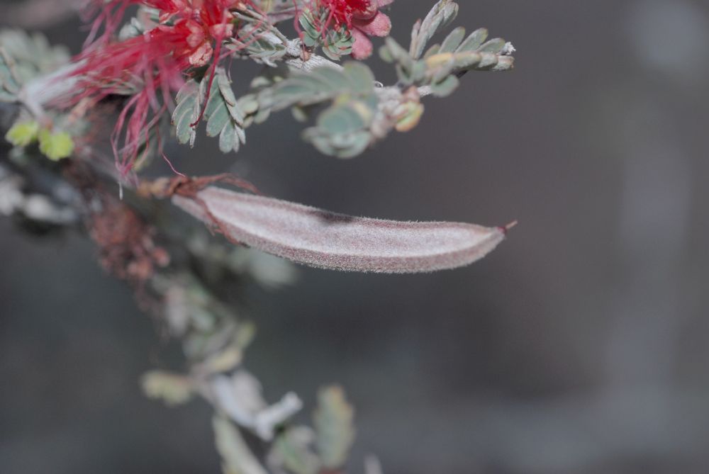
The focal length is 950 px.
* **the seed pod near (339, 234) length:** 4.4cm.
* **the seed pod near (339, 234) width (real):** 0.7cm.
